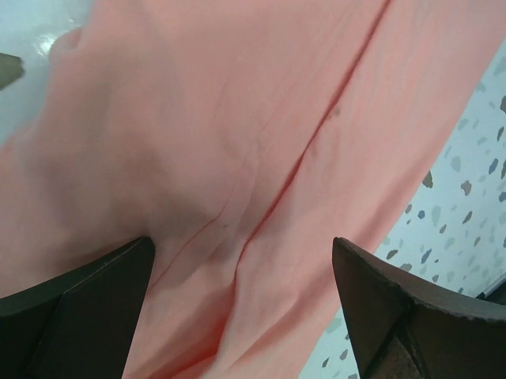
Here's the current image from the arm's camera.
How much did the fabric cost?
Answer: Can't tell from the photo
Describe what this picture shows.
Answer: A close-up of a creased pink cloth lying on a speckled white surface, with the two dark fingers of a gripper at the bottom of the view.
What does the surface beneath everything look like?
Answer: White with grey speckles
Robot, how far forward along the tool axis is the cloth near (237, 142) from your fingertips in mm?
Answer: 39 mm
